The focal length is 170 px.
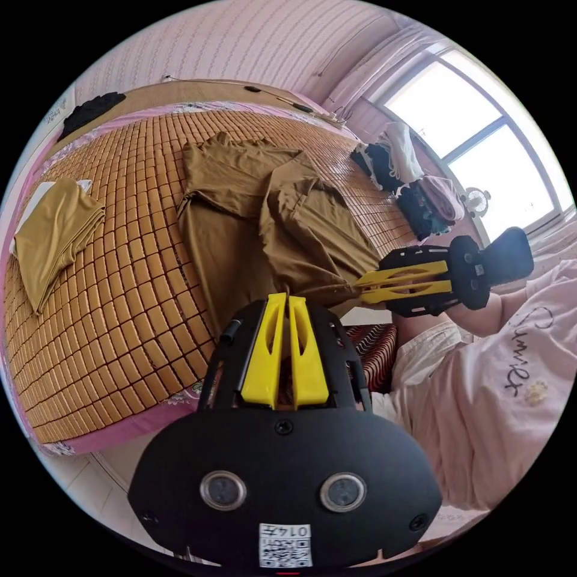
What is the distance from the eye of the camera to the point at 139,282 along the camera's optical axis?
191 millimetres

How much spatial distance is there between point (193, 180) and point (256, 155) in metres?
0.21

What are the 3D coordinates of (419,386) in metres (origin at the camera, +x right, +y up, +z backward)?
(0.254, -0.182, -0.247)

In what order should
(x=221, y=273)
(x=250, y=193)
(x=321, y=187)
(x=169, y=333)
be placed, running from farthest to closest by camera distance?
(x=321, y=187) > (x=250, y=193) > (x=221, y=273) > (x=169, y=333)

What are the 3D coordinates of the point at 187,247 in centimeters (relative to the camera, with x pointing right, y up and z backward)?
(-16.6, 7.6, -23.7)

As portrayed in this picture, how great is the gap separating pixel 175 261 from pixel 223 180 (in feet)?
0.71

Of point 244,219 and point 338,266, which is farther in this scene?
point 338,266

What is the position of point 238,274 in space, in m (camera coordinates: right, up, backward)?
(-0.085, 0.033, -0.264)

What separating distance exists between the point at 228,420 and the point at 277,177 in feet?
1.55

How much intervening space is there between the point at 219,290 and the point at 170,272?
83mm

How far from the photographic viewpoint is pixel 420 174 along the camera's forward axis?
21.26 inches

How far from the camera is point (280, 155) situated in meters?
0.42

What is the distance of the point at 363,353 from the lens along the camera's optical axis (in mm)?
383

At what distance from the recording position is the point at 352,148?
747 mm

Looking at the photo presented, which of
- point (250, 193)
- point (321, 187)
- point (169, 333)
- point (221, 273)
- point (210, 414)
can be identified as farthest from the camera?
point (321, 187)

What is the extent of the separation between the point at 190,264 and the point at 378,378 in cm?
44.7

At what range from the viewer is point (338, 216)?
1.390ft

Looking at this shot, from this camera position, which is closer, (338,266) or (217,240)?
(217,240)

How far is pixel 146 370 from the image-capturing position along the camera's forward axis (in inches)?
6.61

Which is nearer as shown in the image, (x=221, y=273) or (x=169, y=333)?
(x=169, y=333)

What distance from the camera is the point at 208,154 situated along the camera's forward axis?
305mm

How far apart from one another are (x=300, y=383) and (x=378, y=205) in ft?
2.49

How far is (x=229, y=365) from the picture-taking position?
7.0 cm
